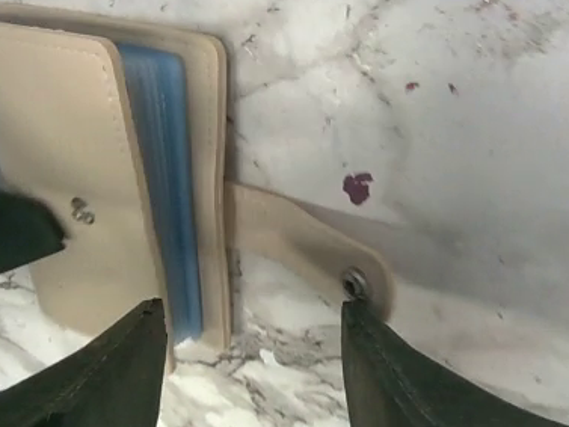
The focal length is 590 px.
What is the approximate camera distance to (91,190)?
0.162m

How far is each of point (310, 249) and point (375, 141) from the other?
3.9 cm

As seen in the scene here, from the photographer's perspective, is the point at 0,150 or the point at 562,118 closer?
the point at 562,118

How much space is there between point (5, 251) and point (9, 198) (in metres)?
0.018

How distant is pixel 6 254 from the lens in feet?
0.593

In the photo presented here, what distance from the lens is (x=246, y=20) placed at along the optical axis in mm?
145

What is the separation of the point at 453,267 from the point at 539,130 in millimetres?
41

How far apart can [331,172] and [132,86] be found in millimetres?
54

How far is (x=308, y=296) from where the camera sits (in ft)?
0.583

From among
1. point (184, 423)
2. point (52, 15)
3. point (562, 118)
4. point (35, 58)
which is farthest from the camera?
point (184, 423)

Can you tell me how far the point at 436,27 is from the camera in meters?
0.126

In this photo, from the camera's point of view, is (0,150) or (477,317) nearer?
(477,317)

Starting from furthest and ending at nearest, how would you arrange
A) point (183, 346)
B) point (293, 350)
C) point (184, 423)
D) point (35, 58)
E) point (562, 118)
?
point (184, 423), point (183, 346), point (293, 350), point (35, 58), point (562, 118)

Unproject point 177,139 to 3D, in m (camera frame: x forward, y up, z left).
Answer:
(0.158, 0.020, 0.028)

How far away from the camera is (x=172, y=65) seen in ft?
0.490

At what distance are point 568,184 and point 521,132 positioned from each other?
0.015 meters

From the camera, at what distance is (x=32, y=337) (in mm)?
267

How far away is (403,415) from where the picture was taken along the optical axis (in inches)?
3.03

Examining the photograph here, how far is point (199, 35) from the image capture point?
149mm

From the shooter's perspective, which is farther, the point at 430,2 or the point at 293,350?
the point at 293,350

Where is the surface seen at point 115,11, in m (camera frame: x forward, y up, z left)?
(0.160, 0.054, 0.046)

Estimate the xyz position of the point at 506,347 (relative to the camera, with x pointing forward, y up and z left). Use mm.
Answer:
(155, -35, -58)

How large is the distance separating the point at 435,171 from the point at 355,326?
44mm
